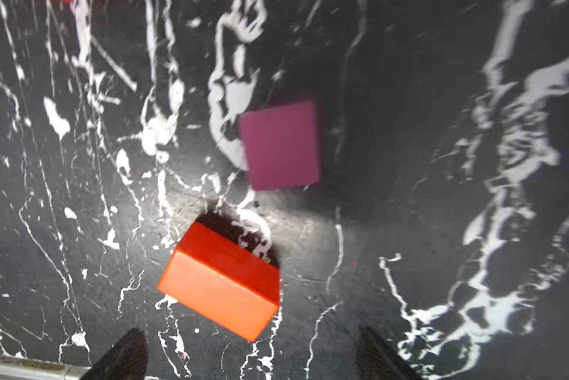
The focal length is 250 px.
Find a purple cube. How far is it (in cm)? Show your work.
Position in the image: (278, 131)
Edge pixels: (245, 152), (317, 141)
Apparent size = √((317 − 245)² + (152 − 141)²) = 73 px
Physical size ≈ 2.9 cm
Distance = focal length × physical size / apparent size = 250 × 2.9 / 73 = 9.9 cm
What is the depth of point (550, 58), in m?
0.10
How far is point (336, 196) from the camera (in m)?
0.14
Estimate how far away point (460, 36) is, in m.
0.11
